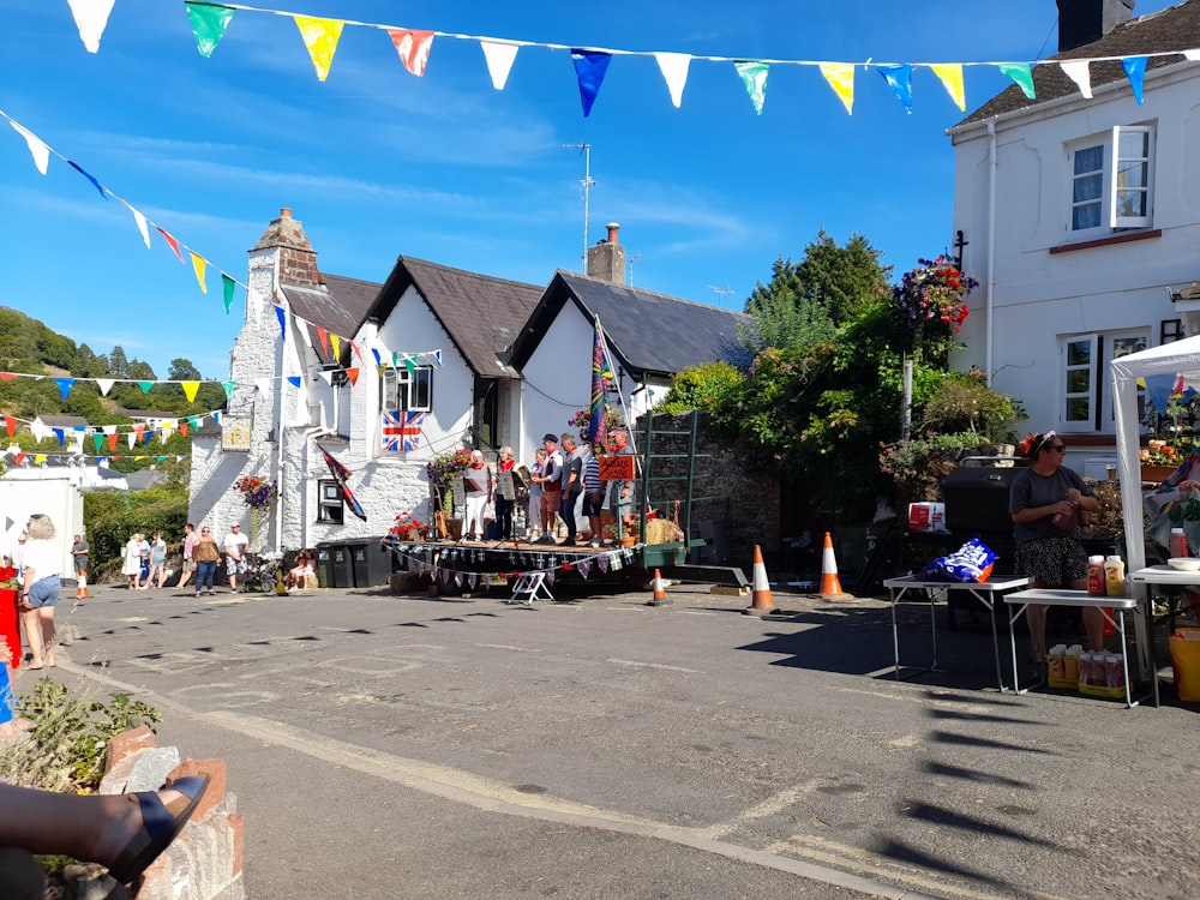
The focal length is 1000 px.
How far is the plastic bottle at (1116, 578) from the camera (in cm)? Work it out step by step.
Opposite edges: (1114, 555), (1116, 597)
True span ≈ 29.1 cm
Apparent span = sqrt((1116 - 1114)^2 + (597 - 555)^2) = 42 px
Depth = focal length * true span / apparent span = 1000 * 29.1 / 42 = 692.9 cm
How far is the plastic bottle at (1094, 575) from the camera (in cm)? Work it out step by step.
Opposite edges: (1095, 555), (1096, 596)
True span ≈ 28.2 cm
Apparent span = sqrt((1096 - 1095)^2 + (596 - 555)^2) = 41 px
Depth = focal length * true span / apparent span = 1000 * 28.2 / 41 = 687.8 cm
